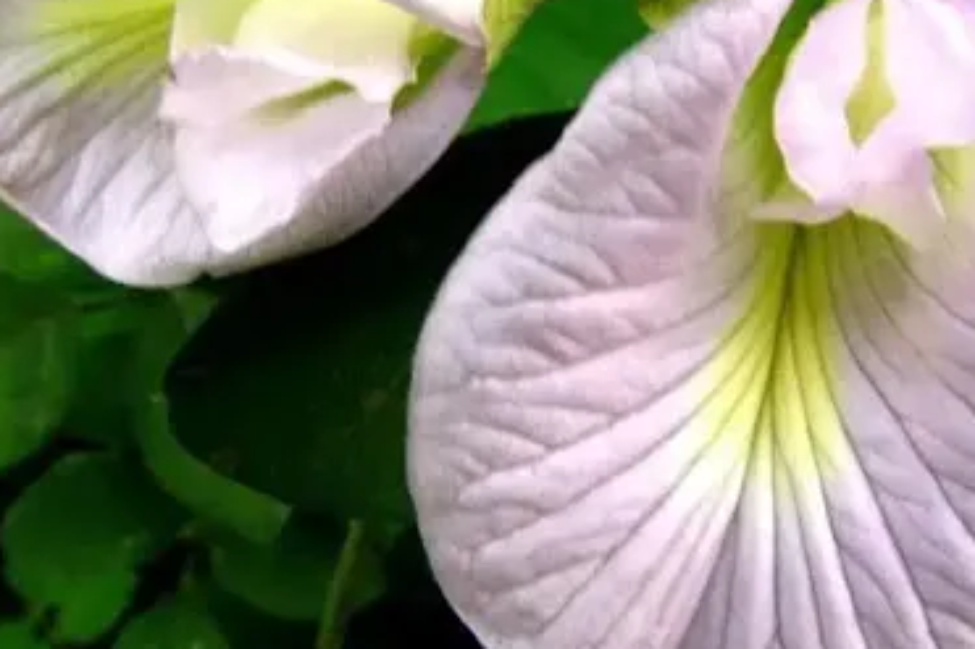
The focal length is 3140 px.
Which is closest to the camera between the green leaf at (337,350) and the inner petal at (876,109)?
The inner petal is closest.

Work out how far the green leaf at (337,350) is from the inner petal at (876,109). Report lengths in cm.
Roughly 5.0 cm.

